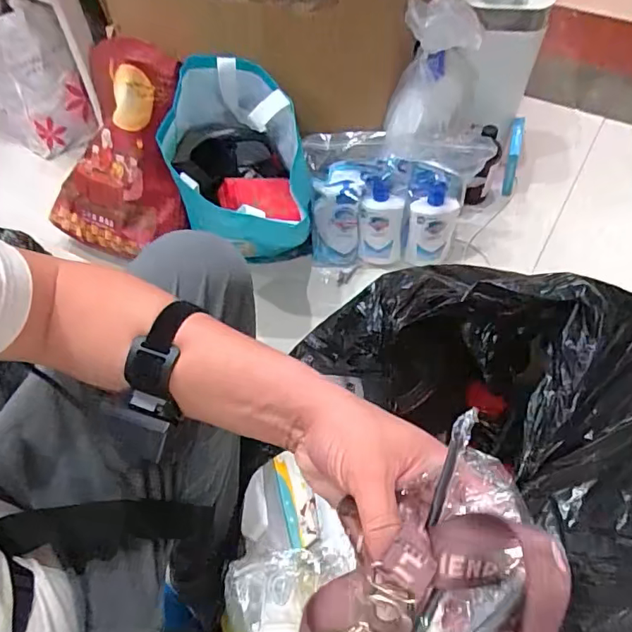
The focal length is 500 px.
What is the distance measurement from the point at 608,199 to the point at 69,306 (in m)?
1.226

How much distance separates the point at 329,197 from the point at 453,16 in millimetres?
338

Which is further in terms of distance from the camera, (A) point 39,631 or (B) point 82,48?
(B) point 82,48

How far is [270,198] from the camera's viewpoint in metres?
0.948

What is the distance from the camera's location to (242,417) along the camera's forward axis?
13.45 inches

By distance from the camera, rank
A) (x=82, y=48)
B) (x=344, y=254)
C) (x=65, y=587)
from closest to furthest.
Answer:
(x=65, y=587), (x=344, y=254), (x=82, y=48)

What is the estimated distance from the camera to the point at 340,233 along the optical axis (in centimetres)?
103.4

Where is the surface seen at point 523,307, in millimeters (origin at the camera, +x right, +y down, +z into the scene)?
(250, -8, 622)

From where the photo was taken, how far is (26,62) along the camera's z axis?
1.259 meters

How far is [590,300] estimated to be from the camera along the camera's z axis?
568mm

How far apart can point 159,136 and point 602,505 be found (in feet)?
2.661

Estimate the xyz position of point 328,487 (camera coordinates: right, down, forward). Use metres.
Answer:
(0.008, 0.109, 0.312)

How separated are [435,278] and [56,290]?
42.8 cm

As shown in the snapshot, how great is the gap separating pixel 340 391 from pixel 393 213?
72.7cm

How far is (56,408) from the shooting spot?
1.440 ft

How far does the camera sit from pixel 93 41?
45.74 inches

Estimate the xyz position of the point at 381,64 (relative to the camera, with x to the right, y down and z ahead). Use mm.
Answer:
(111, -432, 918)

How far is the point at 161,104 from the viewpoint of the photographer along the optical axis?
944 millimetres

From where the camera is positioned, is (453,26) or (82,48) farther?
(82,48)

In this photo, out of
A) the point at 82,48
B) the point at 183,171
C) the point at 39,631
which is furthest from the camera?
the point at 82,48

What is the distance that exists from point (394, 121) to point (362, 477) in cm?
79.0

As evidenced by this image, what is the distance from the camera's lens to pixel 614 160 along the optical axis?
129.2 centimetres

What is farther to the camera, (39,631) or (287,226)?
(287,226)
